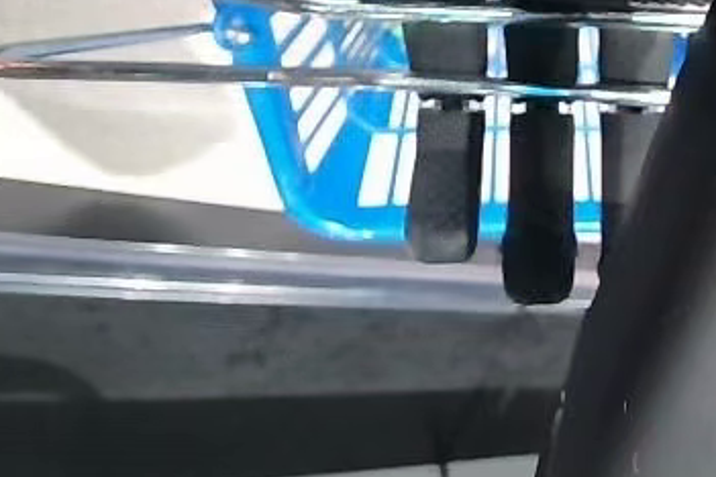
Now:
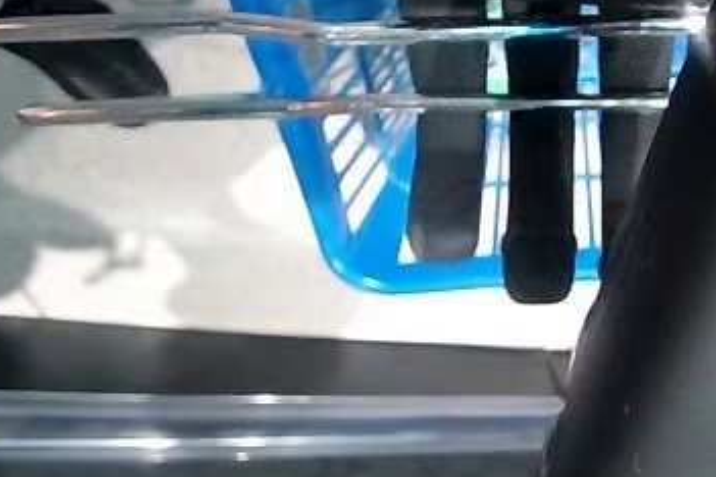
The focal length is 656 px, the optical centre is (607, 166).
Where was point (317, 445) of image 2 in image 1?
[263, 294]
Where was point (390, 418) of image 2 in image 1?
[338, 276]
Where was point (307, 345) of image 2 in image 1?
[258, 214]
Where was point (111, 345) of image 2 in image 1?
[64, 203]
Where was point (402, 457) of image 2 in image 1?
[349, 310]
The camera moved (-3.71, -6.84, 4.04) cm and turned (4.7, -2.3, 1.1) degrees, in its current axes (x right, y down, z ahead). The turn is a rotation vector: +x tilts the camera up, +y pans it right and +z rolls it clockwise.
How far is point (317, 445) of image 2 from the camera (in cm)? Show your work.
Match in image 1: (263, 294)
Lens distortion: small
Without the rotation = (263, 294) rotated by (-4.7, 2.3, -1.1) degrees = (293, 354)
Parallax in y = 354 − 445 = -91 px
Pixels from centre = 354 − 166 = 188 px
Depth = (focal length × move down − pixels from centre × move ahead) / parallax = (656 × (-6.84) − 188 × 4.04) / (-91) = (-4487.04 − 759.52) / (-91) = -5246.56 / (-91) = 57.7 cm
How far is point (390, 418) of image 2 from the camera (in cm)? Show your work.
Match in image 1: (338, 276)
Lens distortion: small
Without the rotation = (338, 276) rotated by (-4.7, 2.3, -1.1) degrees = (367, 335)
Parallax in y = 335 − 418 = -83 px
Pixels from centre = 335 − 166 = 169 px
Depth = (focal length × move down − pixels from centre × move ahead) / parallax = (656 × (-6.84) − 169 × 4.04) / (-83) = (-4487.04 − 682.76) / (-83) = -5169.8 / (-83) = 62.3 cm
